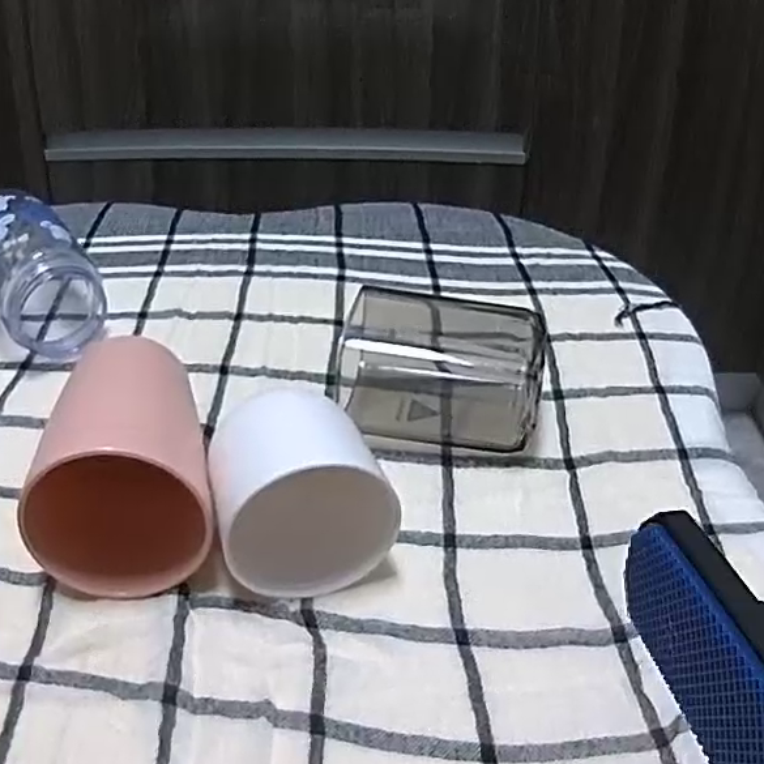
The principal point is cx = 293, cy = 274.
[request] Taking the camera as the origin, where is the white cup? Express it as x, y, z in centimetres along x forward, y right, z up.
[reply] (27.4, -0.1, -6.8)
